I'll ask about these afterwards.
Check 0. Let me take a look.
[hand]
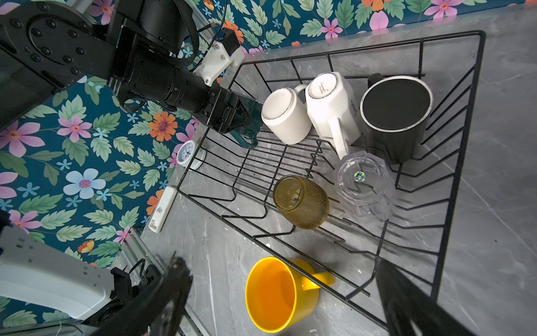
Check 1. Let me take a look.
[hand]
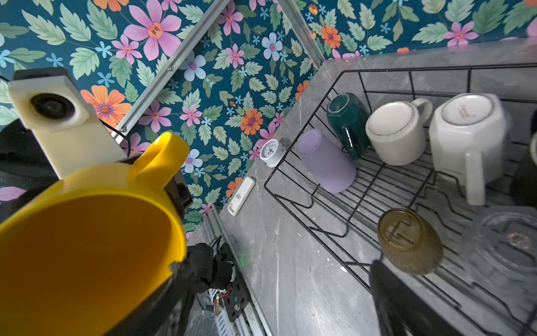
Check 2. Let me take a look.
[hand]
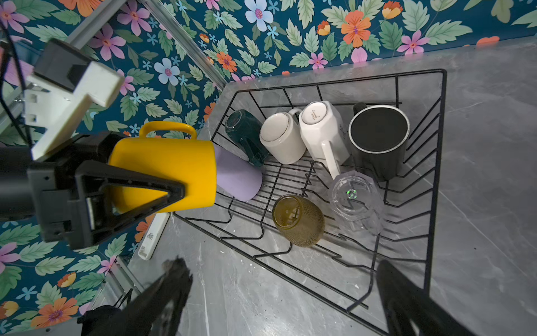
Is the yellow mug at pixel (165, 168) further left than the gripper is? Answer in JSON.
{"value": true}
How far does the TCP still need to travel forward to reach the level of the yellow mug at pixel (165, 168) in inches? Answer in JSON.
{"value_in": 4.2}
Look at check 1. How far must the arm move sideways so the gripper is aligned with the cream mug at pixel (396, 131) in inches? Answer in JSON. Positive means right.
{"right_in": 7.5}
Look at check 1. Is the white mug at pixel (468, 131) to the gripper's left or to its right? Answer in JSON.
{"value": "right"}
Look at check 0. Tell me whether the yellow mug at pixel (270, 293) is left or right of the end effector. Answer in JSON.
{"value": "left"}
